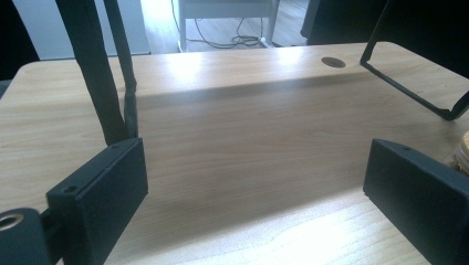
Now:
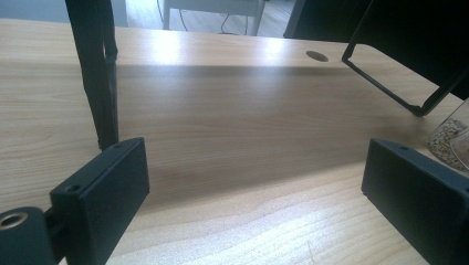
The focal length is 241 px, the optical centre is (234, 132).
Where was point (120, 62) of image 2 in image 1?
[139, 93]
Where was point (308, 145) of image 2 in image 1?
[325, 165]
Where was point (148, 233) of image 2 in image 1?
out of view
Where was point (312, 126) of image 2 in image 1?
[330, 143]
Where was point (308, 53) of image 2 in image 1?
[323, 60]
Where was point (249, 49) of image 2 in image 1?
[263, 63]
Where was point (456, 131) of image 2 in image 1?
out of view
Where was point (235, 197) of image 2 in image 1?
[253, 228]
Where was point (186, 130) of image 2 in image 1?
[204, 160]
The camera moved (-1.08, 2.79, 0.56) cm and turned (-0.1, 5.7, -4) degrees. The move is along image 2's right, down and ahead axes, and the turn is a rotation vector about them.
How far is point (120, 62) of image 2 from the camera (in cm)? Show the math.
Match in image 1: (139, 93)
Lens distortion: small
Corrected for the turn = (139, 93) rotated by (0.1, -5.7, 4) degrees = (113, 83)
Shift in y = 83 - 62 = 21 px
Pixels from centre = 83 - 132 = -49 px
Depth = (focal length · move down - pixels from centre · move ahead) / shift = (241 · 2.79 - (-49) · 0.56) / 21 = (672.39 - (-27.44)) / 21 = 699.83 / 21 = 33.3 cm
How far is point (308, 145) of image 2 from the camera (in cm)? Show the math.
Match in image 1: (325, 165)
Lens distortion: small
Corrected for the turn = (325, 165) rotated by (0.1, -5.7, 4) degrees = (296, 169)
Shift in y = 169 - 145 = 24 px
Pixels from centre = 169 - 132 = 37 px
Depth = (focal length · move down - pixels from centre · move ahead) / shift = (241 · 2.79 - 37 · 0.56) / 24 = (672.39 - 20.72) / 24 = 651.67 / 24 = 27.2 cm
